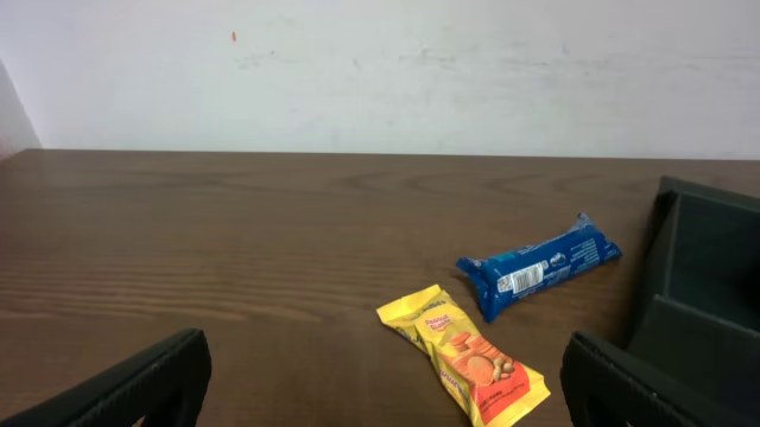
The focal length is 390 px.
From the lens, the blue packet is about 31.5 cm away.
